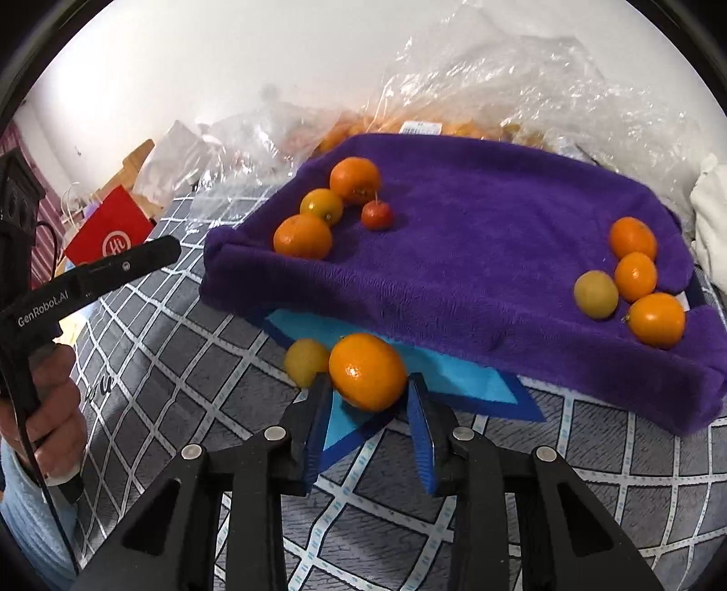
**Give me the depth of the small red fruit at (x=377, y=215). Report lengths in millimeters. Number only.**
191

**Give me the range from the camera to point (x=340, y=303). Report lengths in millimeters. Number only.**
143

**Camera distance of the smaller yellow fruit at (x=305, y=361)? Report lengths in millimeters. Number only.**
127

